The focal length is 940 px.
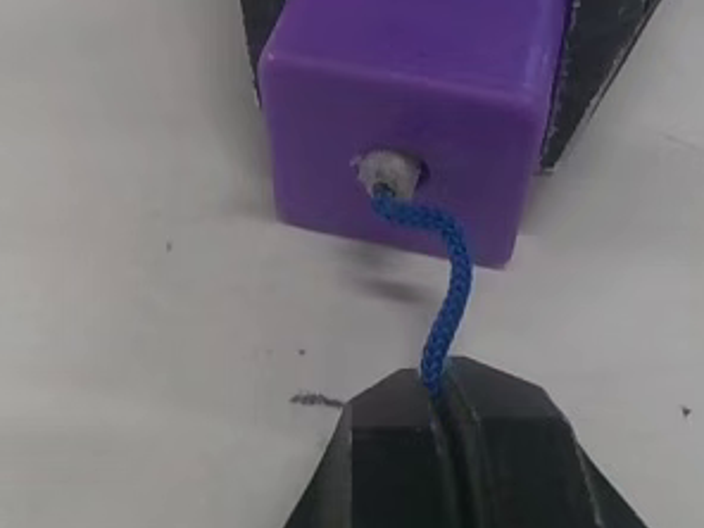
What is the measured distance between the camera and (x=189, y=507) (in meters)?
0.093

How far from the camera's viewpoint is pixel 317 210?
0.354ft

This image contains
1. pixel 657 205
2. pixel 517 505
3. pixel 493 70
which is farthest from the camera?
pixel 657 205

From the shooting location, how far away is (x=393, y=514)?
0.069m

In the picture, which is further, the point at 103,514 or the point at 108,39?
the point at 108,39

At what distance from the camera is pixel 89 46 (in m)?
0.129

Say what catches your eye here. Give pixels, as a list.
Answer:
- lace (455,288)

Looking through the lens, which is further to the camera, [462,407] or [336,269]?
[336,269]

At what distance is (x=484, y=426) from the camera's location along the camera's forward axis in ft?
0.258

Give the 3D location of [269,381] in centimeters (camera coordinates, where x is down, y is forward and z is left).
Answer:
(1.3, 10.1, 0.9)

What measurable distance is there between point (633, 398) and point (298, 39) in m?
0.051

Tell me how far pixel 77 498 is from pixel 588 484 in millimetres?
52

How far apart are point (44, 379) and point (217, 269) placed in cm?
2.3

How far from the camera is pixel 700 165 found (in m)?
0.119

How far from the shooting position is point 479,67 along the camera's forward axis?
90 millimetres

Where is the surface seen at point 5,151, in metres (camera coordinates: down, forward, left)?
(-0.014, 0.119, 0.044)

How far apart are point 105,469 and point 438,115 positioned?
0.049 meters

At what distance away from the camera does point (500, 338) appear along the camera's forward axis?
10.5cm
